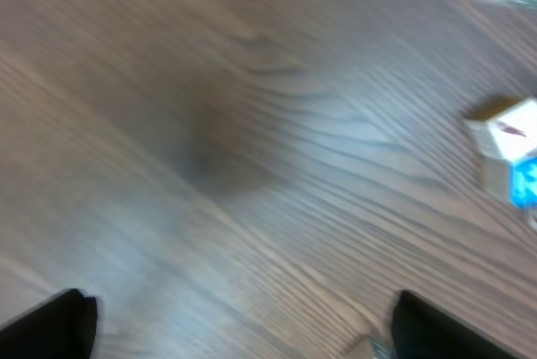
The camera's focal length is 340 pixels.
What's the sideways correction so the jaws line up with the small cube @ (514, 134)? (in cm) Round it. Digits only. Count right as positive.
18
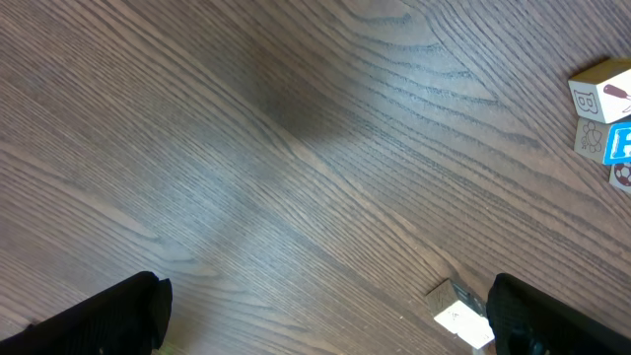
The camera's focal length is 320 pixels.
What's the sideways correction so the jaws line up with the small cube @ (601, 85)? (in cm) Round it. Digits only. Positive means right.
19
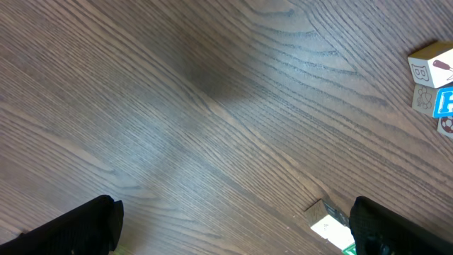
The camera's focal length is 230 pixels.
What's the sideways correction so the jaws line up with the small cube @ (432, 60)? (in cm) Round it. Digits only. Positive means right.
19
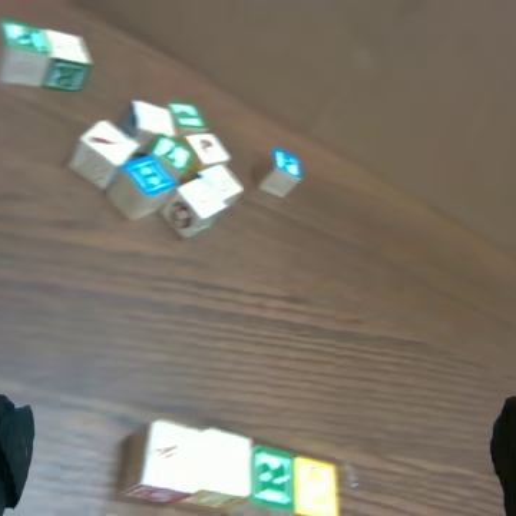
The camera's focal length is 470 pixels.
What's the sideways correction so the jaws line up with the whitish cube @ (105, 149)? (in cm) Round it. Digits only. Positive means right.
-10
